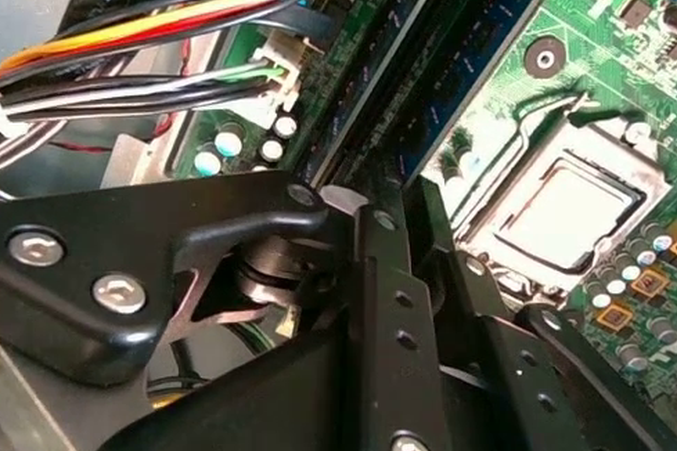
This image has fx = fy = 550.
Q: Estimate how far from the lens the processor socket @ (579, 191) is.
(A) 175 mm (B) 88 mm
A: A
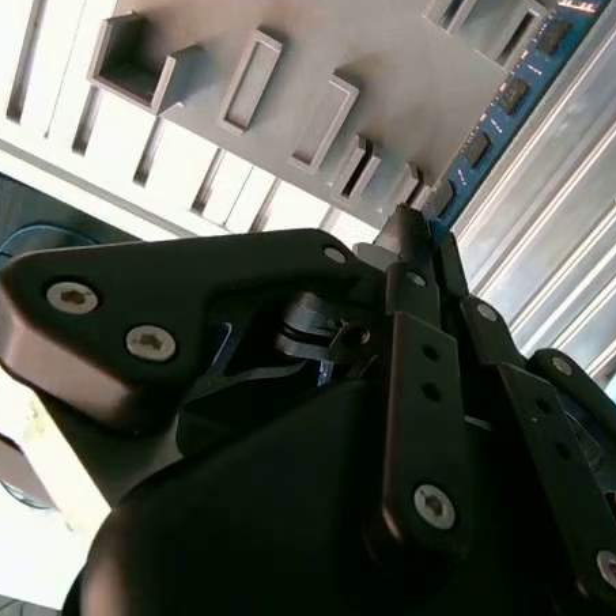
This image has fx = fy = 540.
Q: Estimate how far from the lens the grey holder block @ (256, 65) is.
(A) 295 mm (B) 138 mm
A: A
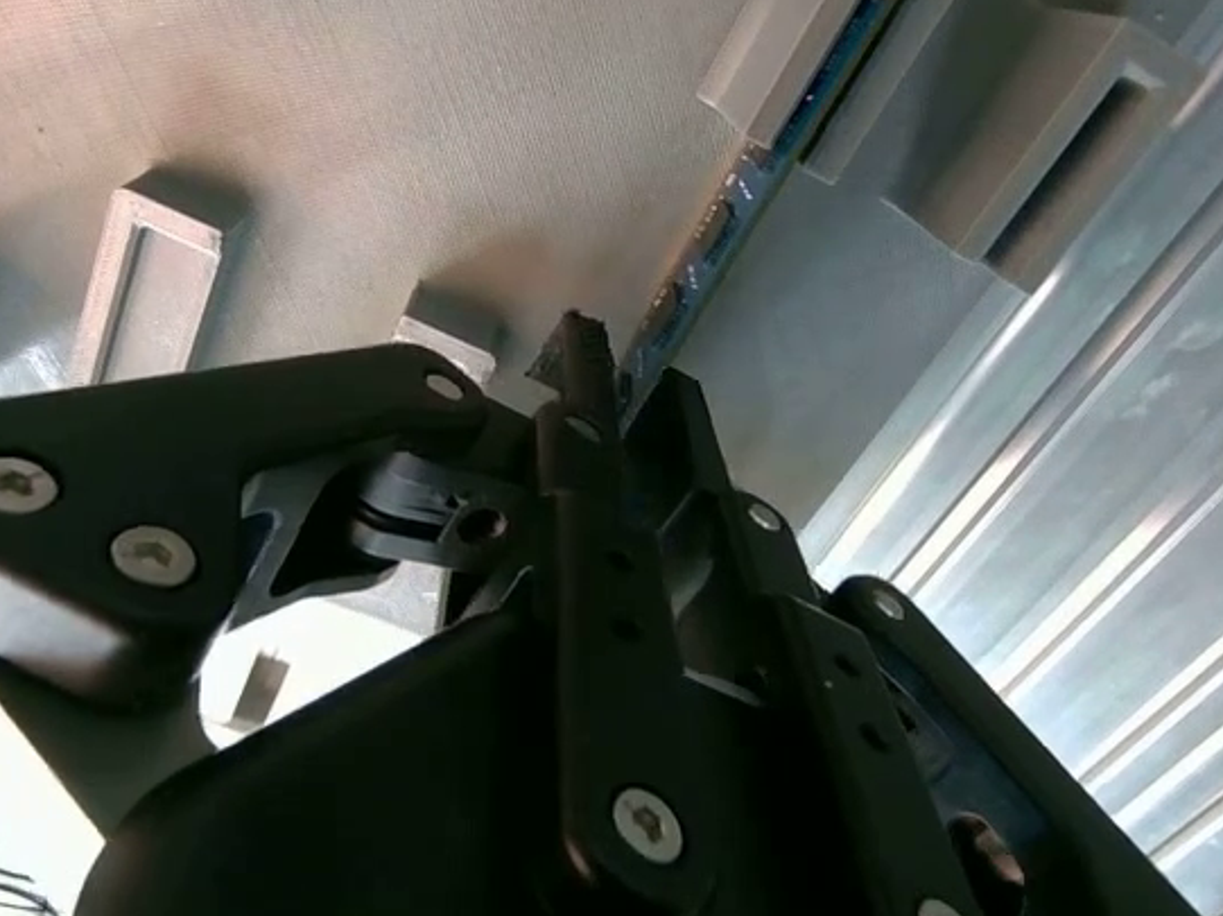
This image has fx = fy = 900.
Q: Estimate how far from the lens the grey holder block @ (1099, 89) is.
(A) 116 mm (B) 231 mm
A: A
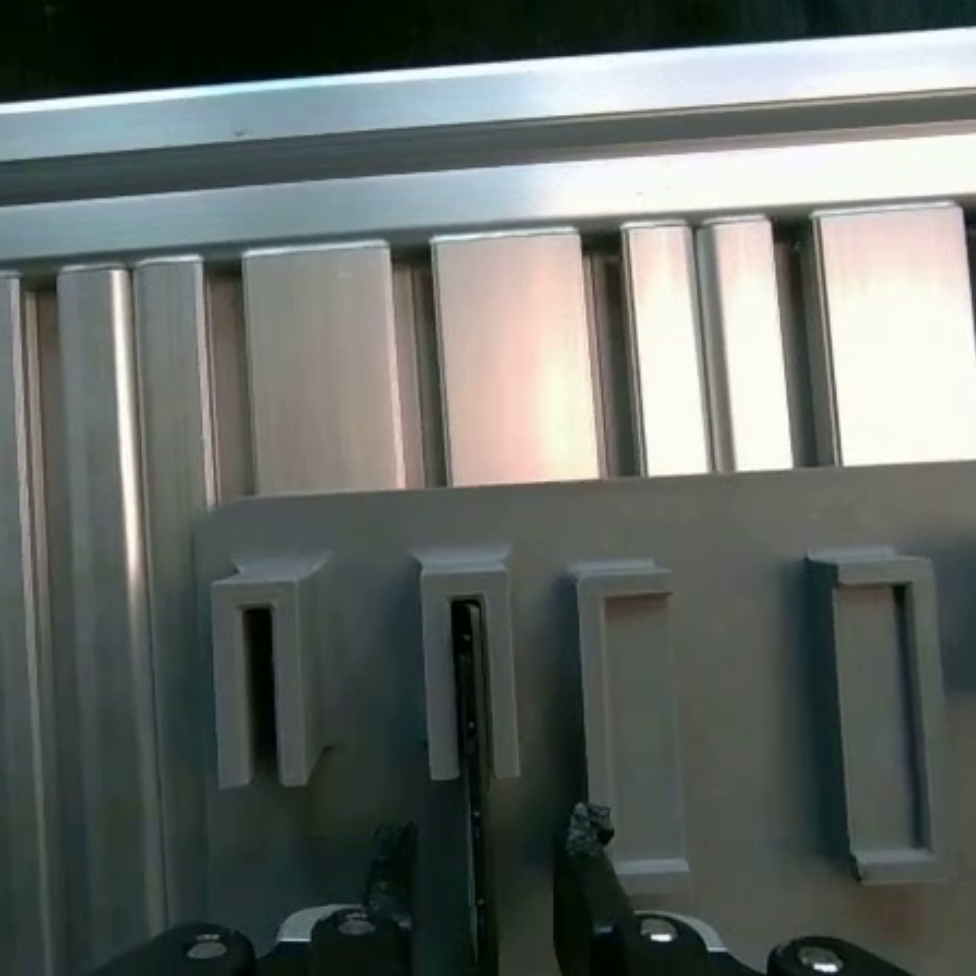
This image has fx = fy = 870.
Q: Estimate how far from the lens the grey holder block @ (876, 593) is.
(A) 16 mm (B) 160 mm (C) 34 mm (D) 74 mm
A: B
